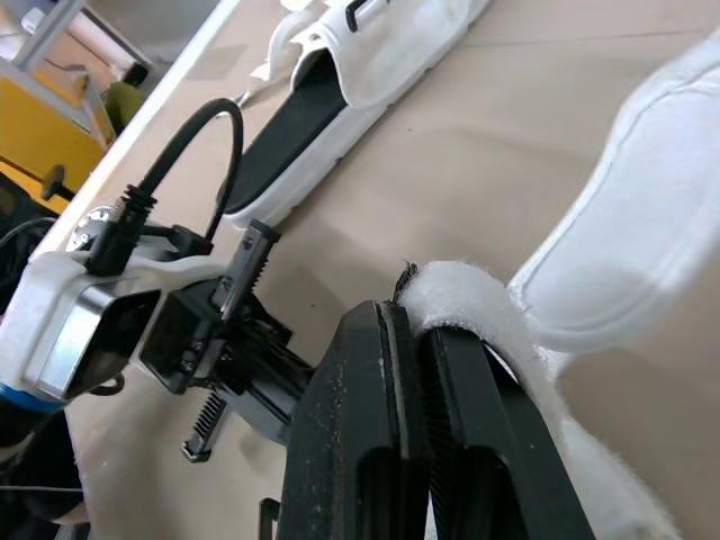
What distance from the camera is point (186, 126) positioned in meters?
0.189

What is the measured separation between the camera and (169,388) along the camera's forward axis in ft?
0.603

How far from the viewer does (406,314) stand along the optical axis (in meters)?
0.078

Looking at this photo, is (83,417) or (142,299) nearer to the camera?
(142,299)

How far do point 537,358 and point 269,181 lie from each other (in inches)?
9.68

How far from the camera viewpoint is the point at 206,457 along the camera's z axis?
0.232 m

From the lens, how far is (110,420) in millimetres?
344

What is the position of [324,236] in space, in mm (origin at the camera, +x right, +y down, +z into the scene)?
(-24, -25, 288)

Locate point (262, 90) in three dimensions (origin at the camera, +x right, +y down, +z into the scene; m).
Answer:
(-0.101, -0.192, 0.452)

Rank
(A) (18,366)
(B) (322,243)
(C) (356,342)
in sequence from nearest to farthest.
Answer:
(C) (356,342) → (A) (18,366) → (B) (322,243)

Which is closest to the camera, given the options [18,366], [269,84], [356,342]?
[356,342]

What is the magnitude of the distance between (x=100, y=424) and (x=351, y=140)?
0.298m

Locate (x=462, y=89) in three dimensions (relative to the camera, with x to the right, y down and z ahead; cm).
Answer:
(6.5, -11.9, 27.9)

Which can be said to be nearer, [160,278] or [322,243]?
[160,278]

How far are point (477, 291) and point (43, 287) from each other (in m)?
0.147

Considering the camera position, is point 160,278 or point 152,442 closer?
point 160,278

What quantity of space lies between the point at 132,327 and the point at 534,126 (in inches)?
8.37

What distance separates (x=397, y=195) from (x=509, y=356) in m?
0.205

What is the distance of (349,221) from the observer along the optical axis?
28.1 centimetres

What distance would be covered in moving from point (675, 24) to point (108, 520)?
0.431 metres

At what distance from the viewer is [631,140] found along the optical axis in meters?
0.154

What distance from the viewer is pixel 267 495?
222 mm

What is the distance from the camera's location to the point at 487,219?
0.708ft
